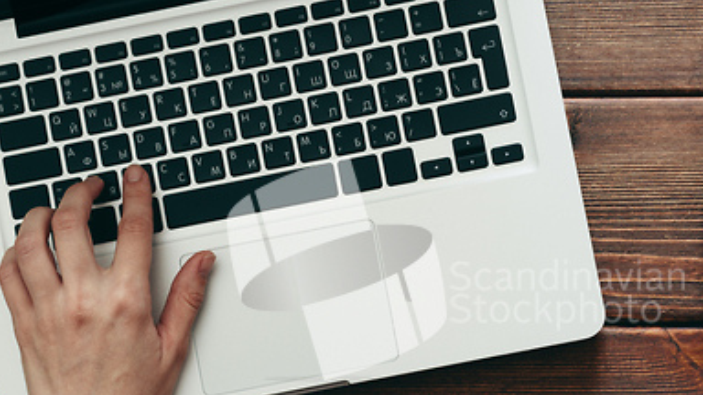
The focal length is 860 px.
How long does the black keyboard key at pixel (x=249, y=191) measure from end to end (cm)? Tell me briefly.
Answer:
Estimated 9.0 cm.
Tell me how far into the scene the black keyboard key at pixel (x=249, y=191) sits, measured from the camera. Use cm. Tell me briefly.
Answer:
Close to 45.1 cm.
